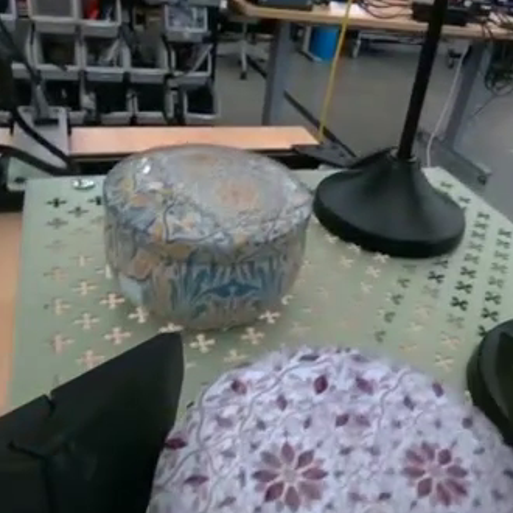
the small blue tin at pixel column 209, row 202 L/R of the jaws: Left.
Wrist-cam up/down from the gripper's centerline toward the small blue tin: Up.
